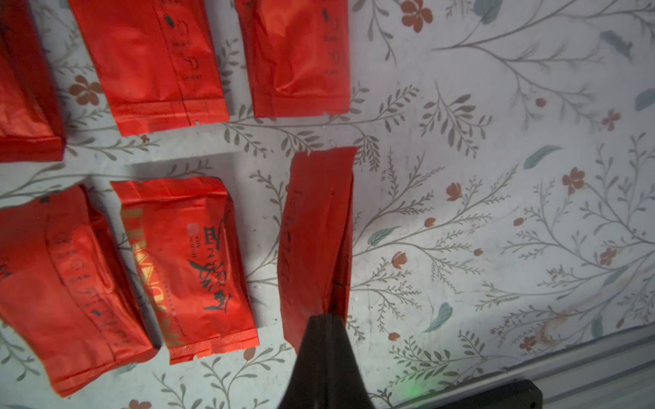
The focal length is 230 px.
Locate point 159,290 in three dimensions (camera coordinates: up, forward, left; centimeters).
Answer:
(-4.6, 12.5, 9.0)

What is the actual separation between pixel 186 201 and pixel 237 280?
0.049 meters

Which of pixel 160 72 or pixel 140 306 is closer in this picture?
pixel 160 72

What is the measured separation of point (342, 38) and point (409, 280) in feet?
0.486

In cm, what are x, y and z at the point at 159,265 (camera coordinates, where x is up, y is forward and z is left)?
(-3.2, 12.1, 8.8)

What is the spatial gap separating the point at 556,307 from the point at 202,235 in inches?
10.88

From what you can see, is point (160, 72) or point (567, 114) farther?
point (567, 114)

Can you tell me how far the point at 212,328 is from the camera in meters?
0.136

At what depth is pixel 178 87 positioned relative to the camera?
114 millimetres

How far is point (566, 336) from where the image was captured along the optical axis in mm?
199

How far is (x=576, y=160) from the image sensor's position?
167 mm

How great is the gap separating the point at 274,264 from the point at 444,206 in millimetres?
120

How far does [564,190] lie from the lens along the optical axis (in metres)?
0.170

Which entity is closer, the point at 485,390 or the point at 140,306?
the point at 140,306

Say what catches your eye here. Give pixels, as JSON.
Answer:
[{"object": "tea bag", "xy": [317, 229]}]

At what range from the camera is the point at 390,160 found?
146 millimetres

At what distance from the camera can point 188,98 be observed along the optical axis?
0.116 meters

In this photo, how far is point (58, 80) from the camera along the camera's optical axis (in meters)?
0.113
